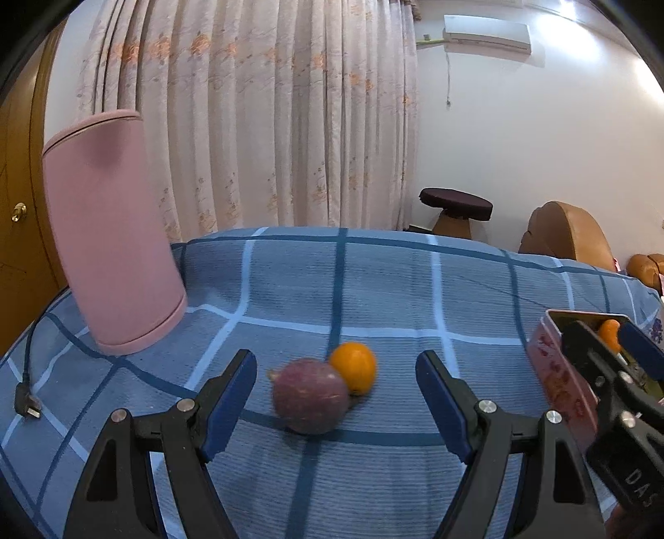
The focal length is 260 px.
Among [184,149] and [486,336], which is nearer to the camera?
[486,336]

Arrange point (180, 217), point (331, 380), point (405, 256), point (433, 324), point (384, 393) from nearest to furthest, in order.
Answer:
point (331, 380), point (384, 393), point (433, 324), point (405, 256), point (180, 217)

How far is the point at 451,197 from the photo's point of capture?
175.9 centimetres

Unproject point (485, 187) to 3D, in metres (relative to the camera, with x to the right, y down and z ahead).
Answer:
(1.411, -0.922, 1.955)

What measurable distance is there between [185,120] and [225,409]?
95.3cm

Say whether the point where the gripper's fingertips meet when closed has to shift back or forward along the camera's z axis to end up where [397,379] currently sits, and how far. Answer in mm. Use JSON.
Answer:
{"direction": "forward", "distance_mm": 58}

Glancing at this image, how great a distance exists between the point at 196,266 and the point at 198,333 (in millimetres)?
104

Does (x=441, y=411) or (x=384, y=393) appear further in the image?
(x=384, y=393)

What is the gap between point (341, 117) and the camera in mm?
1217

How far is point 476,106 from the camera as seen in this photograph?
1605 mm

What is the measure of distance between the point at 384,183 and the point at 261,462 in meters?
2.04

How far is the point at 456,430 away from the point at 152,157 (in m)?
0.94

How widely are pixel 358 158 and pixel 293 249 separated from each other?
1.45 metres

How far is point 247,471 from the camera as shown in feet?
0.39

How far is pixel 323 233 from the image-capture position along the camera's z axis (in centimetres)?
28.7

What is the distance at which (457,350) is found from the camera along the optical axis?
0.678 feet

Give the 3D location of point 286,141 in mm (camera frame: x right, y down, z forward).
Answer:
(-218, -663, 1026)

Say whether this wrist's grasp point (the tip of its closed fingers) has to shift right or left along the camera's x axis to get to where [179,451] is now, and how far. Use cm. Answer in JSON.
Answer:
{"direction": "left", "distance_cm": 4.2}

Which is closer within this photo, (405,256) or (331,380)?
(331,380)

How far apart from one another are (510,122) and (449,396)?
8.363ft

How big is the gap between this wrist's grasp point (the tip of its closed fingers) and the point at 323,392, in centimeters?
2.5

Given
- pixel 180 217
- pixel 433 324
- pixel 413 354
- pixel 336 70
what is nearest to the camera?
pixel 413 354

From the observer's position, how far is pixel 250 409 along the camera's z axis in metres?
0.16

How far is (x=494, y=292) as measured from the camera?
0.25 metres

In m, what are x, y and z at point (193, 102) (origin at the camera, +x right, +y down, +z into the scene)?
(-0.481, -0.625, 0.602)

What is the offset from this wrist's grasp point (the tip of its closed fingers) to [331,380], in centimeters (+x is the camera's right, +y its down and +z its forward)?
(-0.1, 1.9, 0.7)

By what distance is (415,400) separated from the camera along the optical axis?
170 millimetres
